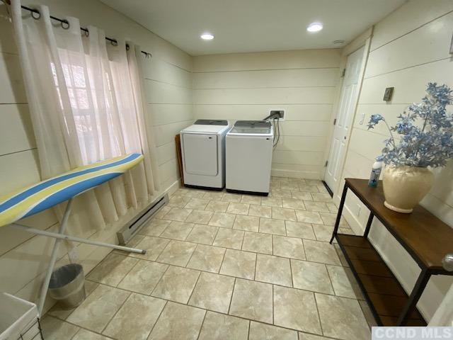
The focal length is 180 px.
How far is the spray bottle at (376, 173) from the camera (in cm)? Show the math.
Edges: (378, 160), (371, 186)
Actual size ≈ 20.9 cm
Apparent size = √((378 - 371)² + (186 - 160)²) = 27 px
Depth = focal length × actual size / apparent size = 180 × 20.9 / 27 = 139.3 cm
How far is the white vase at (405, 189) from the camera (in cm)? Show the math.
Edges: (381, 180), (433, 180)
Actual size ≈ 29.6 cm
Apparent size = 433 - 381 = 52 px
Depth = focal length × actual size / apparent size = 180 × 29.6 / 52 = 102.5 cm
